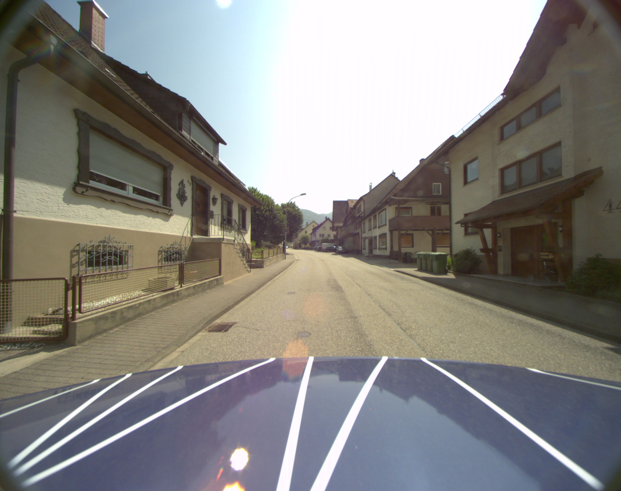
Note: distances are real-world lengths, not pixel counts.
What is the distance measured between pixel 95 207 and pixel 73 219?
54 cm

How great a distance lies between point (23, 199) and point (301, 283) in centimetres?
808

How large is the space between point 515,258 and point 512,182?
327 cm

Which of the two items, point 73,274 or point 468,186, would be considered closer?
point 73,274

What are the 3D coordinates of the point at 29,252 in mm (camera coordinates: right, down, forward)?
(-4692, 75, 3619)

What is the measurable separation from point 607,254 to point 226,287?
1180 cm

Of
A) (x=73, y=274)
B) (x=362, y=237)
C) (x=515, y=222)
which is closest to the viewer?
(x=73, y=274)

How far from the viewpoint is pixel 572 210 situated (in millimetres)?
6702

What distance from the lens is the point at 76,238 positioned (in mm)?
4332

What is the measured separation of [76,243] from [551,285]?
42.0 feet

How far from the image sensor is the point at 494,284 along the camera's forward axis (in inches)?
335

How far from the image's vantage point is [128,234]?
18.2 feet

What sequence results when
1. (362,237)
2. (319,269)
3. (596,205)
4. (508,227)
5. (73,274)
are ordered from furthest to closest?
(362,237), (319,269), (508,227), (596,205), (73,274)

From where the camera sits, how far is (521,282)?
28.6ft

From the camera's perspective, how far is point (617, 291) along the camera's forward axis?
5.40 m

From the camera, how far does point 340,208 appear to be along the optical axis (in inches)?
2484

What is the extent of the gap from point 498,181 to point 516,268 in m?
3.79

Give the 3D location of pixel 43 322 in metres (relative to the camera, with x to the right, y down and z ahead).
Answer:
(-3.94, 1.09, 3.20)

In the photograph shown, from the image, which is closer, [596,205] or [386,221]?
[596,205]

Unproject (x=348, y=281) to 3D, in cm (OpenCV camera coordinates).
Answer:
(174, 156, 1029)

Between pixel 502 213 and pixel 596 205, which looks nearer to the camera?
pixel 596 205

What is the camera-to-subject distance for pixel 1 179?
3.23 m

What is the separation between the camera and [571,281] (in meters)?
6.10
